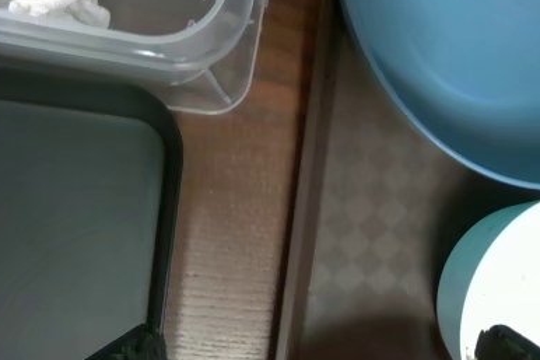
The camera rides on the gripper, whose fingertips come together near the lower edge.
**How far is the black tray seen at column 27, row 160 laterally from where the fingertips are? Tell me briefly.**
Just about 12.4 cm to the left.

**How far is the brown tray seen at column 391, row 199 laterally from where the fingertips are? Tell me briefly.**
Just about 3.6 cm to the right.

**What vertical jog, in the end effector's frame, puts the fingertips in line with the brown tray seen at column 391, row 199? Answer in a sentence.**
You'd move 3.5 cm down.

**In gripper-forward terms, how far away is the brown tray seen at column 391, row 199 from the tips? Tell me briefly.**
Approx. 13.6 cm.

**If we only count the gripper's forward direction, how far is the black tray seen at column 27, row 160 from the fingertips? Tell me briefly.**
Around 10.6 cm forward.

